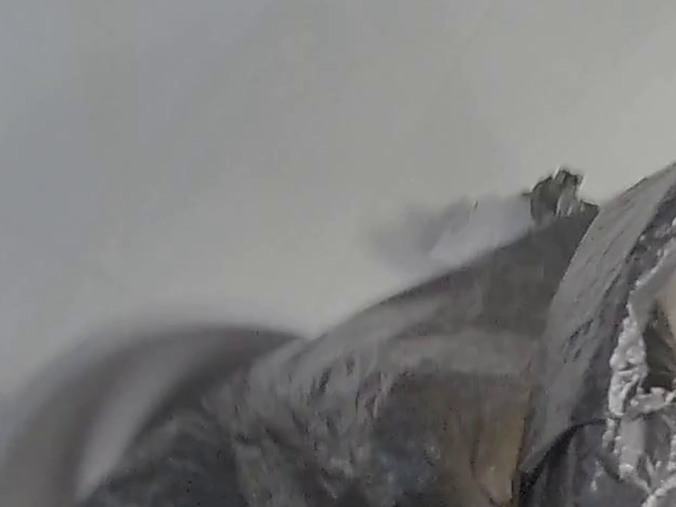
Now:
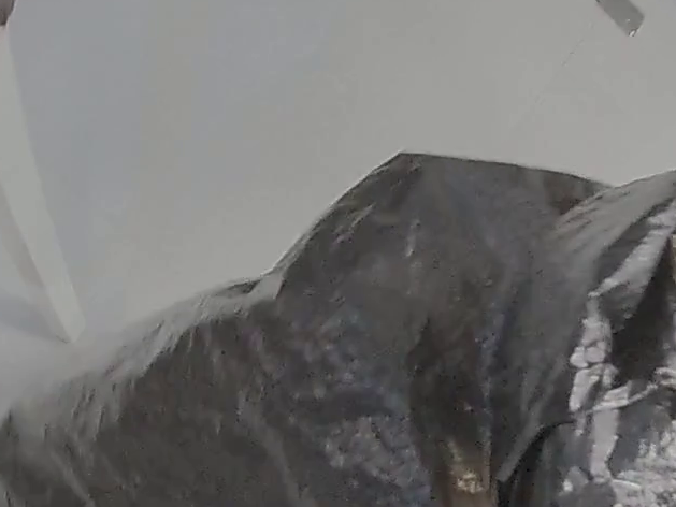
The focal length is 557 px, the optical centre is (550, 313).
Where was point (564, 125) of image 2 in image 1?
[537, 21]
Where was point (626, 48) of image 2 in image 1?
out of view
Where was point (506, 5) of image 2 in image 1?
out of view
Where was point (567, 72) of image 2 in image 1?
out of view
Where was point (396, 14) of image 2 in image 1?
out of view
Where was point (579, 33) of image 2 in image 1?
out of view
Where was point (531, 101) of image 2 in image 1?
out of view
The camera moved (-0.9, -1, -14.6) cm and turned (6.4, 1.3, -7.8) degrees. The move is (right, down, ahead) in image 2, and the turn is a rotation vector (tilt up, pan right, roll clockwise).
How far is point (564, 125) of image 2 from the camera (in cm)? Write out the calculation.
In image 1: (537, 21)
Lens distortion: too large to triangulate
Estimated depth ≈ 95.5 cm
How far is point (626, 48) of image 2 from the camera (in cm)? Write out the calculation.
In image 1: out of view, so can't triangulate
Estimated depth ≈ 118.1 cm
